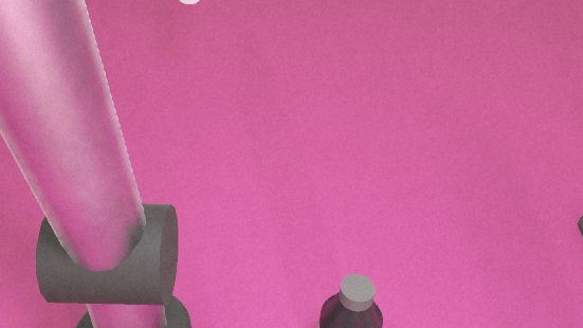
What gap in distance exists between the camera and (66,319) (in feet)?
1.85

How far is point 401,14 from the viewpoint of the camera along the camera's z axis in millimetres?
1289

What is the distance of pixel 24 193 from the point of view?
717mm

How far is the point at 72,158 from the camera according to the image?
313 millimetres

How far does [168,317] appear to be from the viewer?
0.53 meters

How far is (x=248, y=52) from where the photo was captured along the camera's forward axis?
1082 mm

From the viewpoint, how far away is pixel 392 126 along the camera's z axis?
0.90 m

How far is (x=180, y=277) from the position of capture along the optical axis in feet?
2.02
